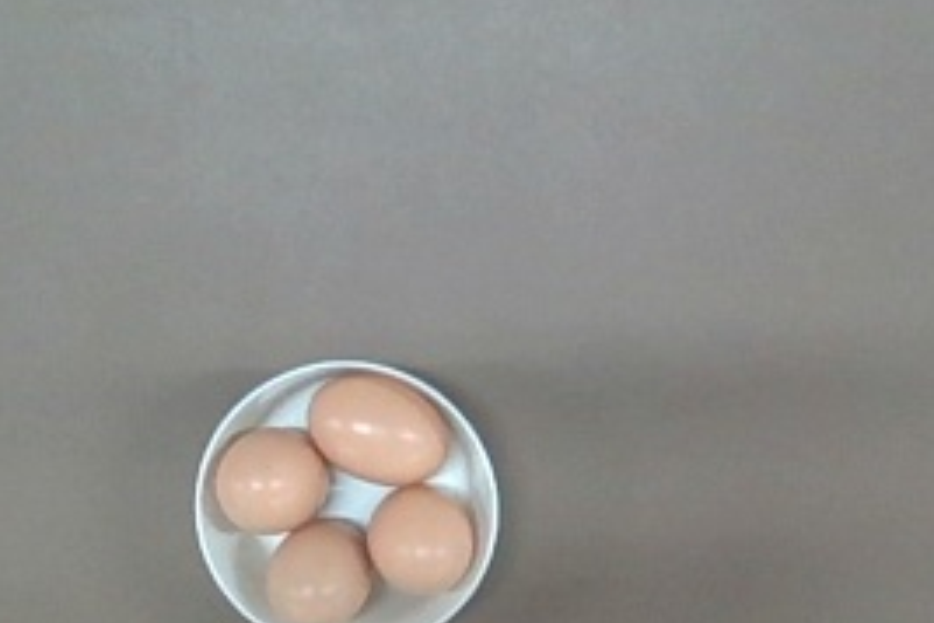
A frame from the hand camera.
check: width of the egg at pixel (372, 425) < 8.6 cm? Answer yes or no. yes
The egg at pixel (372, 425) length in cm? The real-world length of the egg at pixel (372, 425) comes to approximately 5.6 cm.
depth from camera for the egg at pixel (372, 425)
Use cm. From where the picture was taken, the egg at pixel (372, 425) is about 52.9 cm away.
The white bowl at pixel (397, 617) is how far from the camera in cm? The white bowl at pixel (397, 617) has a depth from the camera of 55.6 cm.
